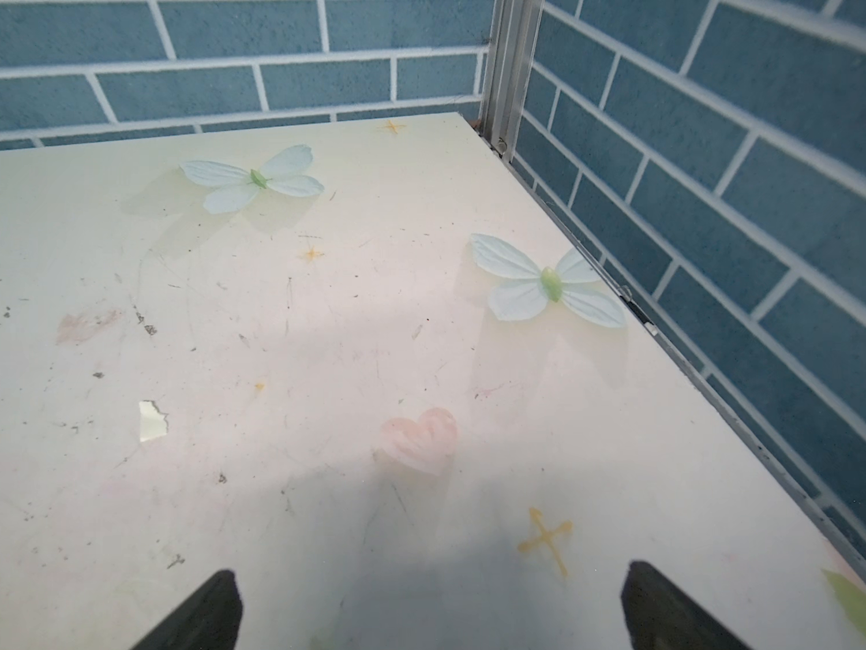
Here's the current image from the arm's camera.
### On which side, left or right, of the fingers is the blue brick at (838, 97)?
Right

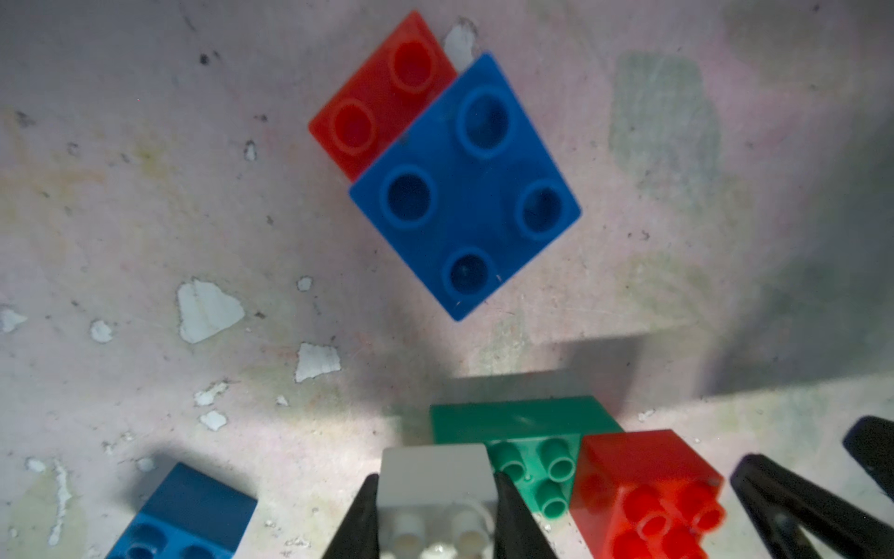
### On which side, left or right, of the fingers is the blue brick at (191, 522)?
Left

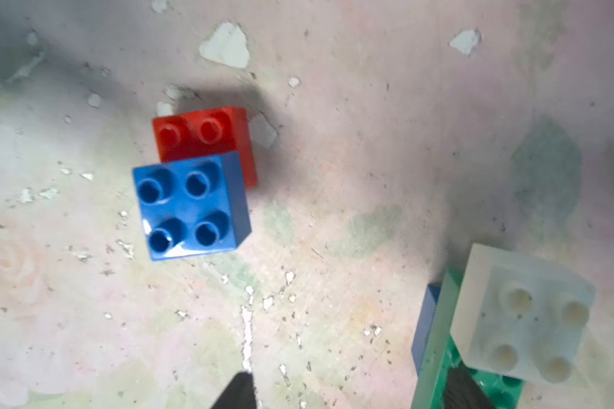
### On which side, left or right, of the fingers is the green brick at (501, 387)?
Right

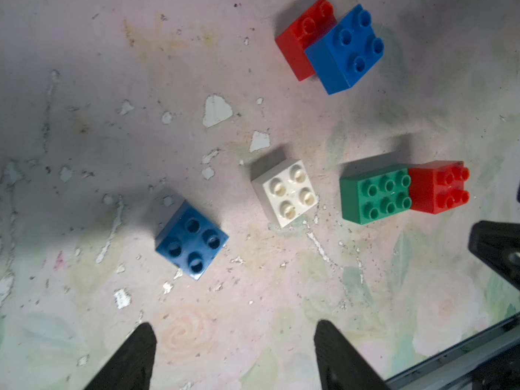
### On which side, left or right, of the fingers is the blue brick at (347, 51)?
Right

